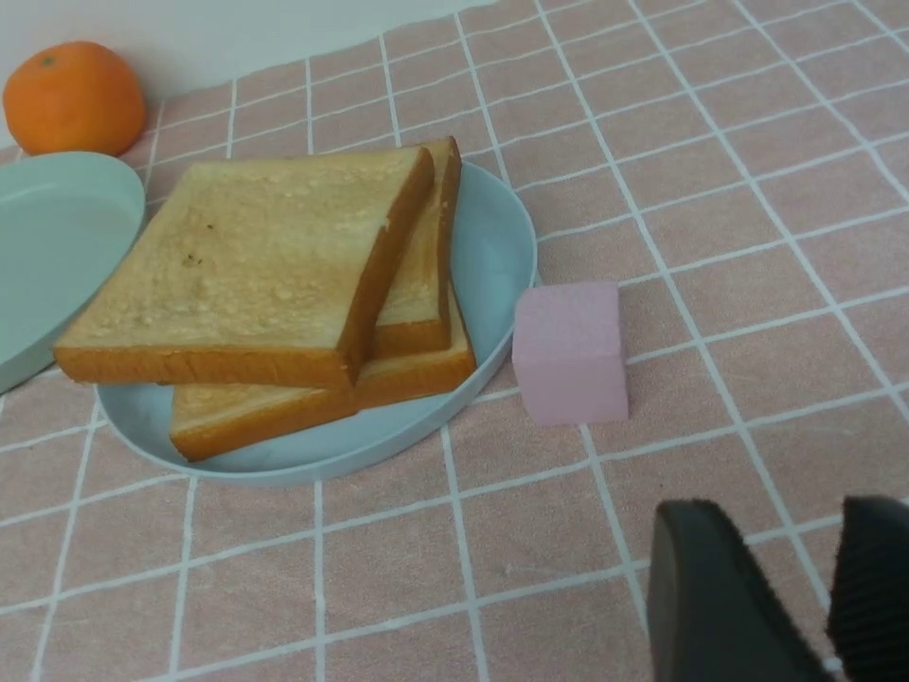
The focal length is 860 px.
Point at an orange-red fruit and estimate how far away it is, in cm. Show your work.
Position in the image: (73, 93)
Edge pixels: (73, 149), (75, 41)
Size in pixels = √((75 - 73)² + (149 - 41)²) = 108 px
Real size ≈ 6.4 cm
Distance from the camera = focal length × real size / size in pixels = 860 × 6.4 / 108 = 51.0 cm
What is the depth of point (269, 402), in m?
0.315
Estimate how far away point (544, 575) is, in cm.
26.0
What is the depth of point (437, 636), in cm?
25.6
